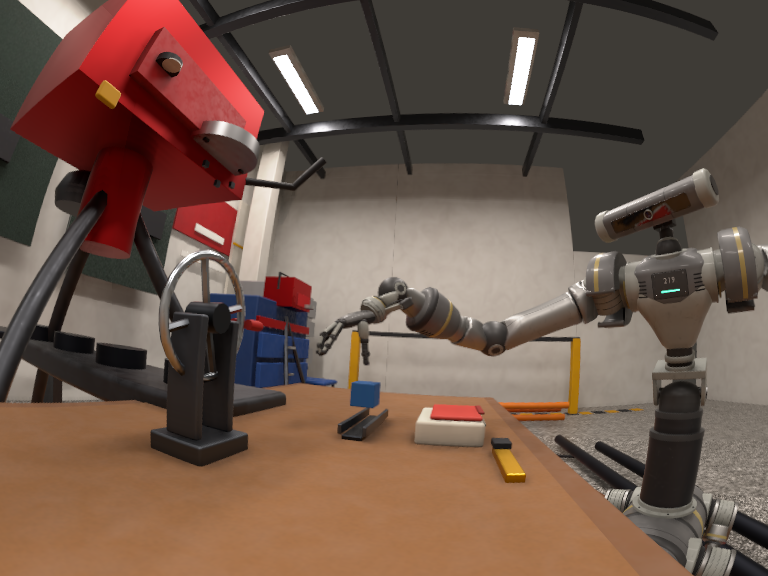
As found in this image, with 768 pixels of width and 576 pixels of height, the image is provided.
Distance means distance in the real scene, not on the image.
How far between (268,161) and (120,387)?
20.515 ft

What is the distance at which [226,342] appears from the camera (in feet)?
1.560

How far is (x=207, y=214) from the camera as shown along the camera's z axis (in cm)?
520.2

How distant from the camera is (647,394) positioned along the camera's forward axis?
5.546m

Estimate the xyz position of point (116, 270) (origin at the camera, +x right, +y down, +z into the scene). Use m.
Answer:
(-3.120, -0.204, 3.203)

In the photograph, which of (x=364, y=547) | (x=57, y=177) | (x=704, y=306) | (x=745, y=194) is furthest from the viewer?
(x=745, y=194)

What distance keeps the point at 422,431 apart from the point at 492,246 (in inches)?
261.71

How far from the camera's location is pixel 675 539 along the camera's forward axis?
42.5 centimetres

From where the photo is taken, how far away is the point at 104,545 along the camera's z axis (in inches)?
5.55

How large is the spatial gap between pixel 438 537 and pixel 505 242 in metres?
7.044

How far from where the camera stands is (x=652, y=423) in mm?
3713

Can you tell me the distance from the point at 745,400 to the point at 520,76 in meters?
6.971

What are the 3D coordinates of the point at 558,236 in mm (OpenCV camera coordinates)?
(3648, -1077, 6570)

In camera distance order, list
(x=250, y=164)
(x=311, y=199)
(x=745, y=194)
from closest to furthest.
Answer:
(x=250, y=164) < (x=745, y=194) < (x=311, y=199)

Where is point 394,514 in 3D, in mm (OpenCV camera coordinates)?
(11, 230, 300)

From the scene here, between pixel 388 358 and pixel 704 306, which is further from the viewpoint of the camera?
pixel 388 358

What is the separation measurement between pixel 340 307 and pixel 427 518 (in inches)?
271.68

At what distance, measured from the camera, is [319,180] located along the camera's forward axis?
7845 millimetres

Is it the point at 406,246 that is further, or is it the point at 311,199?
the point at 311,199

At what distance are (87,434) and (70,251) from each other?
0.687 metres

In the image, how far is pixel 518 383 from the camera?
20.254 ft

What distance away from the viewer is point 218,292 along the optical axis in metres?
5.714
